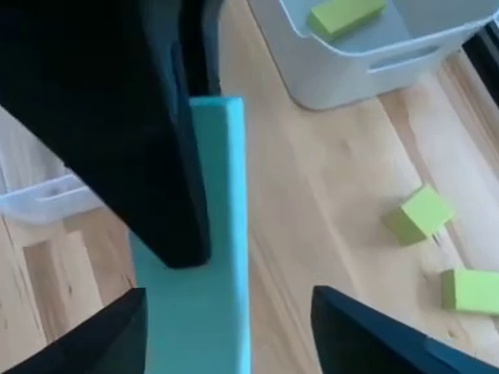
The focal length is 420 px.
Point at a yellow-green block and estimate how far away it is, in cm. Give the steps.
Location: (490, 293)
Edges: (487, 314), (492, 273)
Size in the image = √((492 − 487)² + (314 − 273)²) = 41 px
Physical size ≈ 3.0 cm
Distance from the camera = focal length × physical size ÷ size in the image = 420 × 3.0 ÷ 41 = 30.7 cm
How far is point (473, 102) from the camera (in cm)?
35.7
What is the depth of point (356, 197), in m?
0.329
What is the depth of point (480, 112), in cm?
35.5
